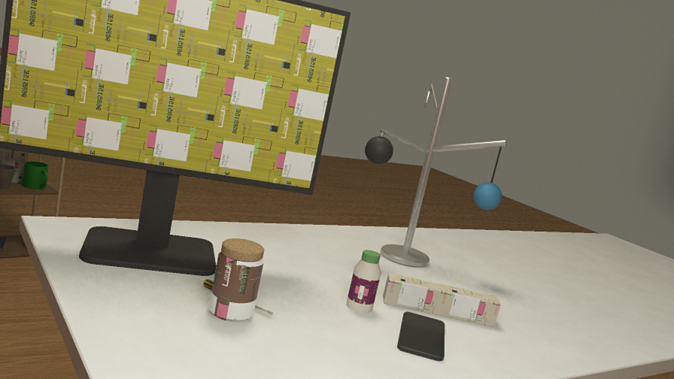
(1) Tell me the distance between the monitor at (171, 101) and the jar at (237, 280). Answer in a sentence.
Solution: The direct distance between the monitor at (171, 101) and the jar at (237, 280) works out to 34.1 centimetres.
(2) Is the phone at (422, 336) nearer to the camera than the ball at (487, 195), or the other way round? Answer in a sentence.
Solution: Of the ball at (487, 195) and the phone at (422, 336), the camera is closer to the phone.
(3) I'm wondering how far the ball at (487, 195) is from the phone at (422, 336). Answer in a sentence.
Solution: The phone at (422, 336) and the ball at (487, 195) sit about 40.6 centimetres from each other.
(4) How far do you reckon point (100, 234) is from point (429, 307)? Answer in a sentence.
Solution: The distance from point (100, 234) to point (429, 307) is 58.8 centimetres.
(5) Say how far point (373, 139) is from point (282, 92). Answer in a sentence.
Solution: Taking depth into account, point (373, 139) and point (282, 92) are 24.2 centimetres apart.
